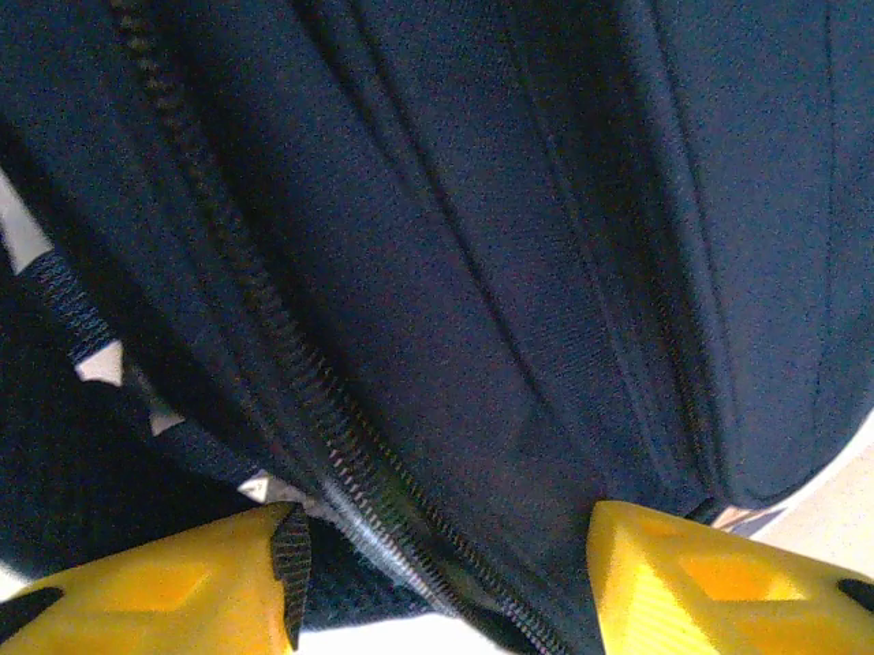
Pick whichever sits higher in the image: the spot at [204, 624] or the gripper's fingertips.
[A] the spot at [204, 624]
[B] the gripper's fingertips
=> B
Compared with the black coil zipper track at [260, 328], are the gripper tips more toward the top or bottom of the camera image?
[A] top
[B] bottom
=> B
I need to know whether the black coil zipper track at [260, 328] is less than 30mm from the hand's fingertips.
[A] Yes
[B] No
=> B
